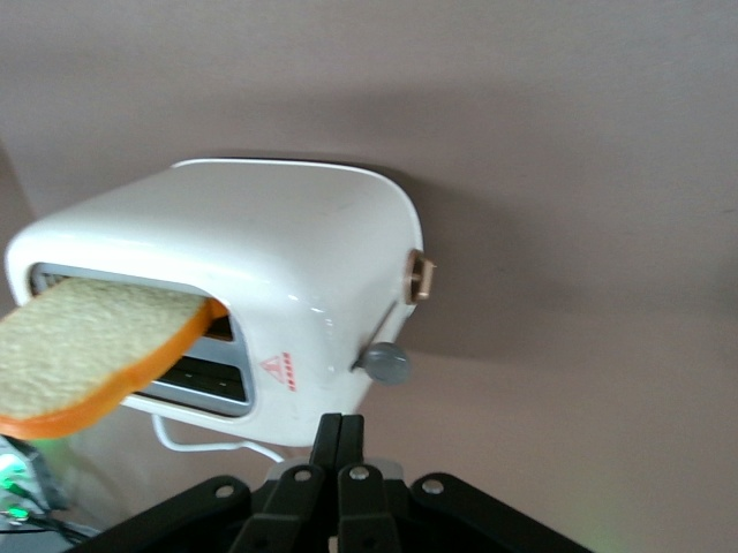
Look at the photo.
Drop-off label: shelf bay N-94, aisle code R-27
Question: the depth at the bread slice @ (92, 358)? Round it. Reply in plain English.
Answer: It's roughly 22 cm from the lens.

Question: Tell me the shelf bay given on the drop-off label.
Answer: The shelf bay is N-94.

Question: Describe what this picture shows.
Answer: A white toaster with a slice of bread sticking out of one slot sits on a plain pale surface, with a black gripper at the bottom edge and some green lights and cables at the lower left.

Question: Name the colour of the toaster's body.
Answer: The toaster's body is white.

